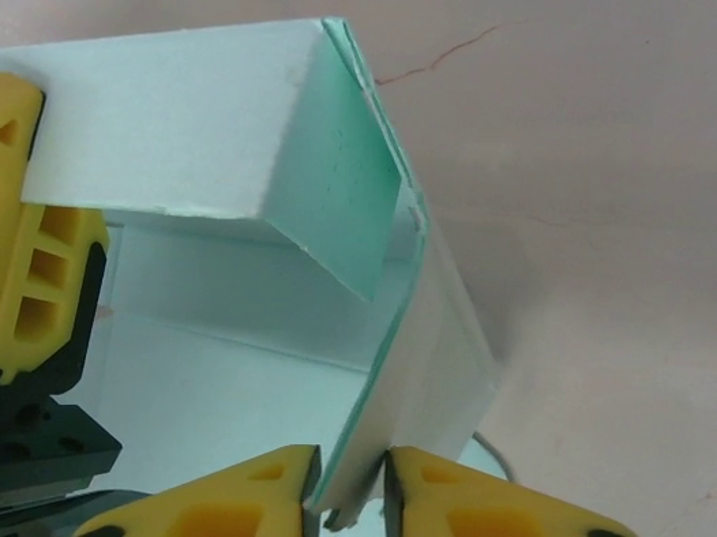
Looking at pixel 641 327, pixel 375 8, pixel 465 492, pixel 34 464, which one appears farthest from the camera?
pixel 375 8

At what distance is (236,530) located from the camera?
0.070 meters

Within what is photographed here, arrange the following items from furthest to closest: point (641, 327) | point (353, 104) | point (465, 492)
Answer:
1. point (641, 327)
2. point (353, 104)
3. point (465, 492)

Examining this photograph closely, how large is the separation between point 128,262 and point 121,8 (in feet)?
0.414

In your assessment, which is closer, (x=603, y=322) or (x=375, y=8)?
(x=603, y=322)

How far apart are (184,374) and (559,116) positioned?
0.544 feet

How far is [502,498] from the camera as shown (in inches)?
2.82

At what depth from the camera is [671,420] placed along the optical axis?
145mm

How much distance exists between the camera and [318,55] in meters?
0.087

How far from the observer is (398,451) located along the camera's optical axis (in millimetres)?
87

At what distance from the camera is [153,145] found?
97 millimetres

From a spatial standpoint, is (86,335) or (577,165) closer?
(86,335)

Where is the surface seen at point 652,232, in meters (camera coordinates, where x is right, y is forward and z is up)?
(0.083, 0.153, 0.010)

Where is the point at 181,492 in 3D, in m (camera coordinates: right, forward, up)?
(-0.024, 0.072, -0.031)

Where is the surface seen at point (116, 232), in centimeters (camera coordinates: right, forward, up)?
(-10.9, 23.9, 1.6)

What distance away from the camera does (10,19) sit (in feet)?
0.970

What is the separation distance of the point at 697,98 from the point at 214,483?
16.0cm

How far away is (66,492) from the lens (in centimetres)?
13.7

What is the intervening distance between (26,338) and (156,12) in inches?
7.35

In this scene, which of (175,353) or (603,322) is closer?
(603,322)

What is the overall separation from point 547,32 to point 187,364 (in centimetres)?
17.7

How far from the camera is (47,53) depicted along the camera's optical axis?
0.383 feet

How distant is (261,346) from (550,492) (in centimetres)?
10.9
